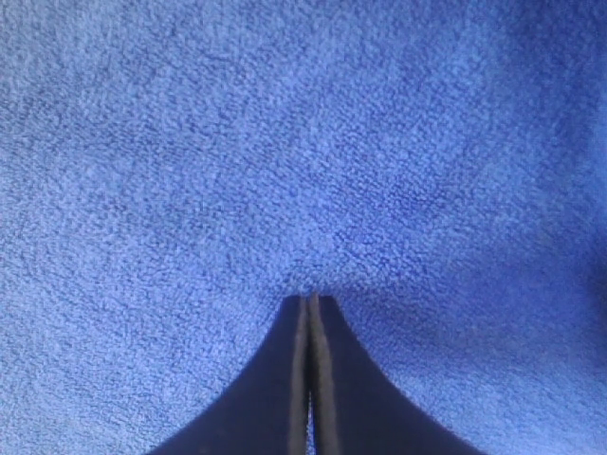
Need depth of point x=33, y=181 from the camera. Answer: 119 millimetres
Of point x=224, y=409 and point x=198, y=235, which one is farther from the camera? Answer: point x=198, y=235
Distance of point x=433, y=160 from camera < 200 millimetres? Answer: yes
For the log: distance between point x=18, y=25 and point x=433, y=160? Answer: 100 millimetres
